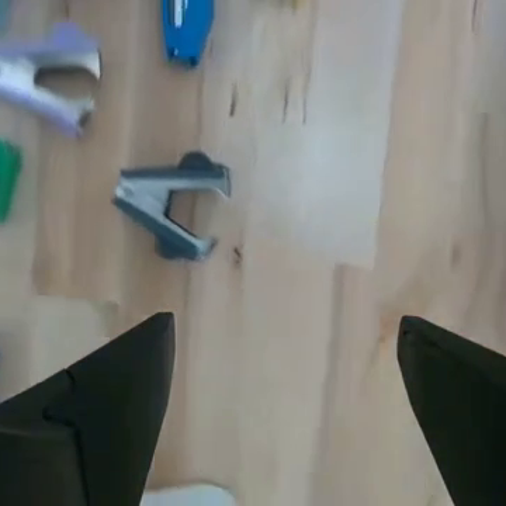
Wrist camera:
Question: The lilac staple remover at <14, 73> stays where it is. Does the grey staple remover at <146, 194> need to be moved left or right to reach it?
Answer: Left

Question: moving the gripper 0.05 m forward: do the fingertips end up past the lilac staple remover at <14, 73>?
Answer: No

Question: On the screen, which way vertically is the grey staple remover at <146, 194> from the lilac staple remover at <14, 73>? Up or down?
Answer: Down

